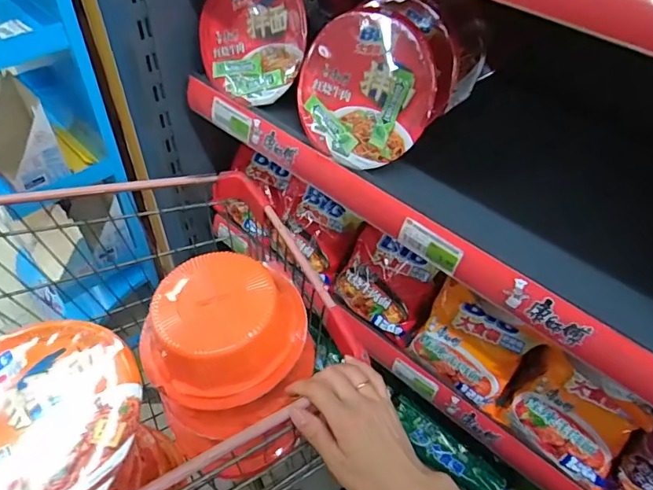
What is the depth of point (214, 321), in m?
0.48
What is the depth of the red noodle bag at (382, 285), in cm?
77.7
